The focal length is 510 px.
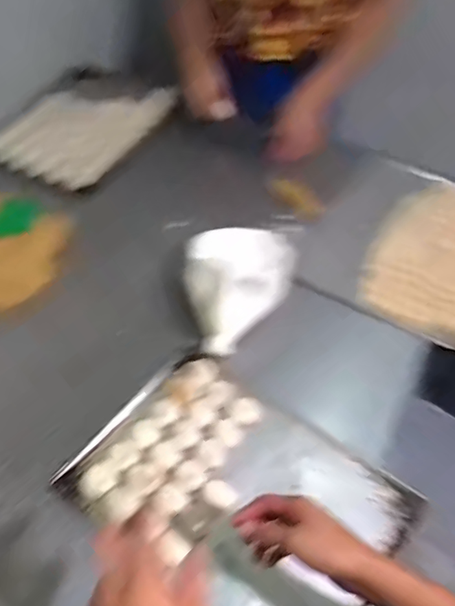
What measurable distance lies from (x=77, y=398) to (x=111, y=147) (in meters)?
0.744

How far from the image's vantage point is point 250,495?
30.09 inches

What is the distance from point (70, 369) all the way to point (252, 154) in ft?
3.163

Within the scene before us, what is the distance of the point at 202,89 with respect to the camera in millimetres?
1480

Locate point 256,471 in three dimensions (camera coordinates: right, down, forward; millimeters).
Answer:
(44, 267, 781)

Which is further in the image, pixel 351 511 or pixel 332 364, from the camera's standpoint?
pixel 332 364

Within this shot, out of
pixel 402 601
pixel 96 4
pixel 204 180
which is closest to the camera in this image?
pixel 402 601

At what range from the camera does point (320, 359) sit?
1.903 meters

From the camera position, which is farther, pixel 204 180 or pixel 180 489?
pixel 204 180

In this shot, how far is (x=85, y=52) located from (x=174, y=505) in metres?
1.331

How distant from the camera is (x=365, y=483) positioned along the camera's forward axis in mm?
780

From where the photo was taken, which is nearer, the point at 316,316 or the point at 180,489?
the point at 180,489

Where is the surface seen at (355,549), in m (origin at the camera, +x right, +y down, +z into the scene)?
(0.134, 0.260, 0.521)

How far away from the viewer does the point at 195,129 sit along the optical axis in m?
1.611

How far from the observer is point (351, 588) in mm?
521

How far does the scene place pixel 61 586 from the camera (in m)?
0.743

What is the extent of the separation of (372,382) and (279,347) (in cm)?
34.8

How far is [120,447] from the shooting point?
792 mm

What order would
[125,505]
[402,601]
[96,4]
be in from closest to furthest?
[402,601]
[125,505]
[96,4]

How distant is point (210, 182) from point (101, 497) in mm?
1215

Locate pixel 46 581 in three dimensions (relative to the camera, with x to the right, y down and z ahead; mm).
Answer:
(-288, 443, 739)

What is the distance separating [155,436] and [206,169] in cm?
110.7

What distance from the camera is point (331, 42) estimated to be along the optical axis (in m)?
1.419
